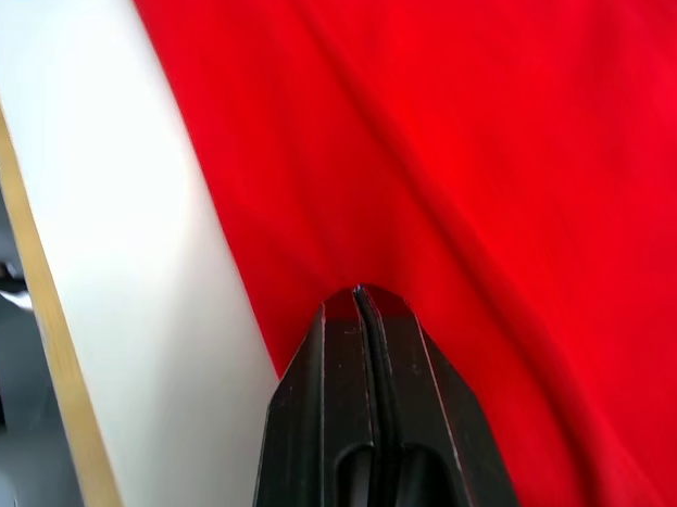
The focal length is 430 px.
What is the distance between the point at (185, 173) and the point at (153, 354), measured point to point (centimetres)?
4.9 centimetres

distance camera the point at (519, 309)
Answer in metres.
0.088 metres

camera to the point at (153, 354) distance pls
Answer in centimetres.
10.2 centimetres

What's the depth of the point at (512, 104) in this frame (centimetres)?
11.2 centimetres

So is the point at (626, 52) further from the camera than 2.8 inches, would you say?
yep

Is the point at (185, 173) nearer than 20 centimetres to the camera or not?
yep

